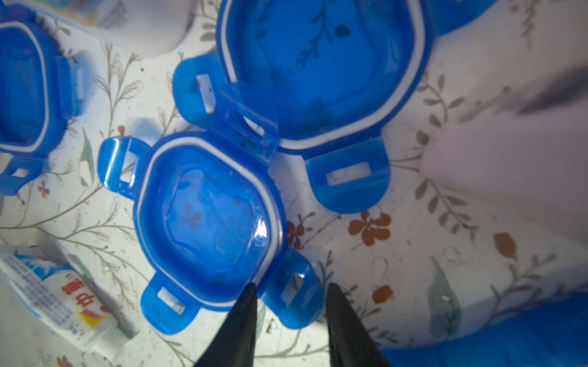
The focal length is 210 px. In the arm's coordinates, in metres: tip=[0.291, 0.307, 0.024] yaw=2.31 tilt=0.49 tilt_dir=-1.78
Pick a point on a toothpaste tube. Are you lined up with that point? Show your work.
Toothpaste tube: at (50, 287)
Spot straight below the gripper: (293, 295)
Gap right in the image ≈ -0.169 m
Gap up in the image ≈ -0.021 m, after correcting for the viewing angle (in raw pixels, the point is above the landing spot)
Image right, in the arm's axes = (cos(yaw), sin(yaw)) = (cos(2.31), sin(2.31)) = (-0.674, 0.739)
Image up, in the arm's axes = (-sin(yaw), cos(yaw)) = (-0.739, -0.674)
Move = gap right × image right + gap up × image up = -0.169 × (-0.674, 0.739) + (-0.021) × (-0.739, -0.674) = (0.129, -0.111) m
Target = tip + move = (0.291, 0.307) + (0.129, -0.111) = (0.420, 0.196) m
Length of the move = √(0.129² + (-0.111)²) = 0.170 m
Lined up (within 0.02 m)? 0.170 ≥ 0.02, so no
